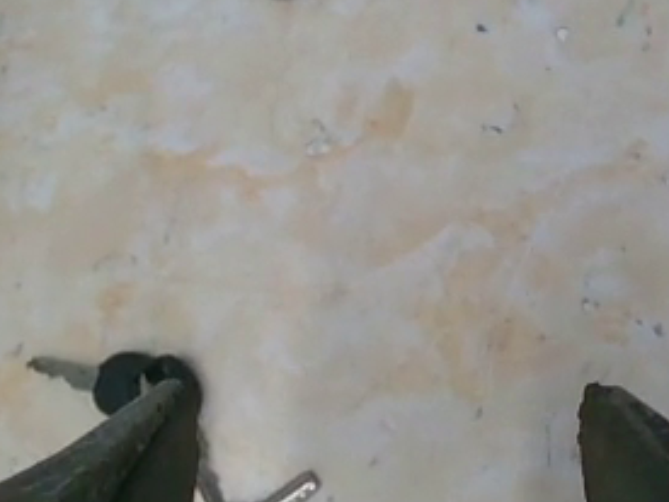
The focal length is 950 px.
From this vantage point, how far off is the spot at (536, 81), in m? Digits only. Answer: 0.281
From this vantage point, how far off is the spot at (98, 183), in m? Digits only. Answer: 0.340
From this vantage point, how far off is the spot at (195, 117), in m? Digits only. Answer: 0.330
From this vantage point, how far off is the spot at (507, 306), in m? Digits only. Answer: 0.267
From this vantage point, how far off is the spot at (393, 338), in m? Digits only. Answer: 0.279
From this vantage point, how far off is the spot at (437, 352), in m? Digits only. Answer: 0.272
